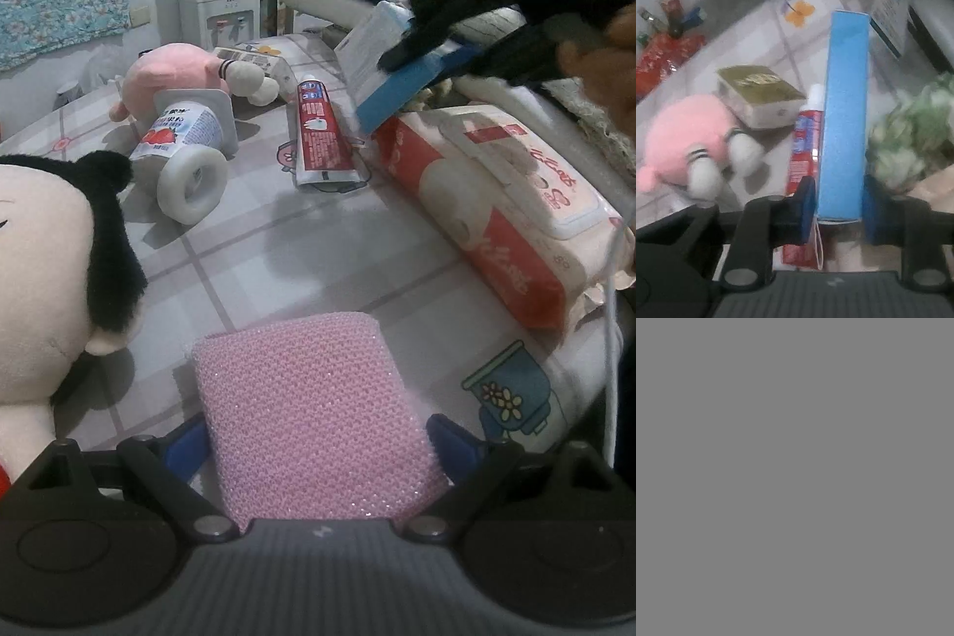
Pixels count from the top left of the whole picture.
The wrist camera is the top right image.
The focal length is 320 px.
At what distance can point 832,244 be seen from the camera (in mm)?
205

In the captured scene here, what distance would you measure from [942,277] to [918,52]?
0.580 ft

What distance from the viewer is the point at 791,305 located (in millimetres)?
55

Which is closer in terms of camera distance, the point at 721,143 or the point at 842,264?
the point at 842,264

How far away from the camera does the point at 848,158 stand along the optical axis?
12.7cm

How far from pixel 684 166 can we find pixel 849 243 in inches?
4.94

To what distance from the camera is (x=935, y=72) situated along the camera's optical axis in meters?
0.187

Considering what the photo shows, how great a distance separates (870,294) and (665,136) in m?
0.215

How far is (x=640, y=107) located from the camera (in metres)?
0.435

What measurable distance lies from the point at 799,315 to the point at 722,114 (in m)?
0.215

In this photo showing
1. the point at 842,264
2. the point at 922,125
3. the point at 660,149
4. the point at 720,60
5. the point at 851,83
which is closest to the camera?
the point at 851,83

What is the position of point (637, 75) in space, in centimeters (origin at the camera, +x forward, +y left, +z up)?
(119.9, 66.8, 32.0)

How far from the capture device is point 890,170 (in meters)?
0.179

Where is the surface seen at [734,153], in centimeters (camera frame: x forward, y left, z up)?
(22.8, 4.3, 0.3)

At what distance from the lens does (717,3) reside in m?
1.373

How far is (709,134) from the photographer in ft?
0.785

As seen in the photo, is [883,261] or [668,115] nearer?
[883,261]
